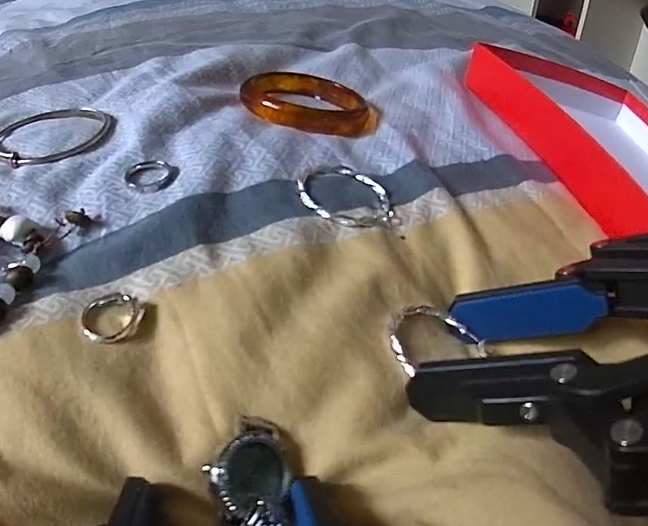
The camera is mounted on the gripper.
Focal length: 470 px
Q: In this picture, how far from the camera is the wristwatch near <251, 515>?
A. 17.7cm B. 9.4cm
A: B. 9.4cm
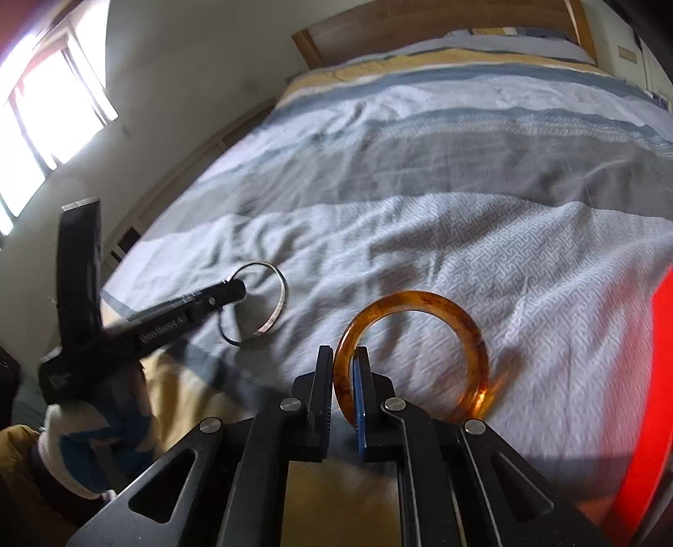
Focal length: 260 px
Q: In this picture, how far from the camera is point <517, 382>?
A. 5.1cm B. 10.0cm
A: B. 10.0cm
